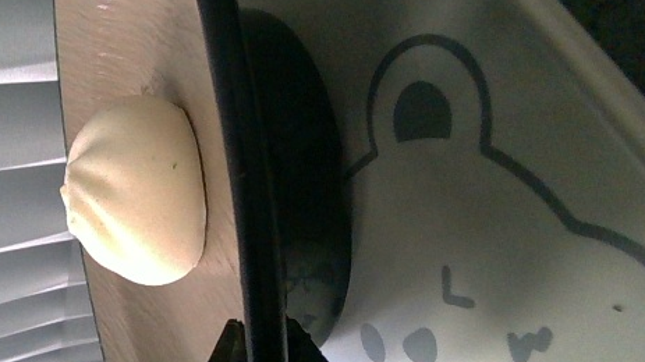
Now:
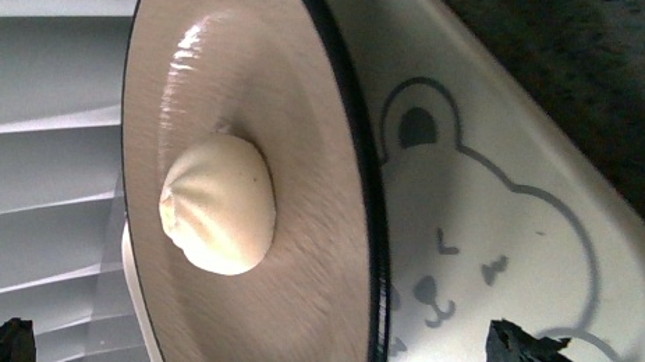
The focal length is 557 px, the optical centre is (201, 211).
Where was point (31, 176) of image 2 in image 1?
out of view
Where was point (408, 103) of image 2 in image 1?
[411, 74]
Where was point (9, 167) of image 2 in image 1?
out of view
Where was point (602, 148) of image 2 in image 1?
out of view
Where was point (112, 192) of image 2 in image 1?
hidden
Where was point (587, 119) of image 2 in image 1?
out of view
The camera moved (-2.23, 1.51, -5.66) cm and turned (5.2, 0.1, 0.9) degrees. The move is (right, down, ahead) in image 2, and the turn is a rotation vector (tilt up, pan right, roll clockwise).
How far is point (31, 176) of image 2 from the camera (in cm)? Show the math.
Same point in image 1: out of view, so can't triangulate
Depth ≈ 51.7 cm
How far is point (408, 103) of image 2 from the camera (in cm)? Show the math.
Same point in image 1: (411, 74)
Lens distortion: small
Without the rotation = (411, 74) rotated by (-5.2, -0.1, -0.9) degrees = (404, 123)
Disparity in y = 123 - 103 = 20 px
Pixels from centre = 123 - 211 = -88 px
Depth = (focal length × move down - pixels from centre × move ahead) / disparity = (557 × 1.51 - (-88) × (-5.66)) / 20 = (841.07 - 498.08) / 20 = 342.99 / 20 = 17.1 cm
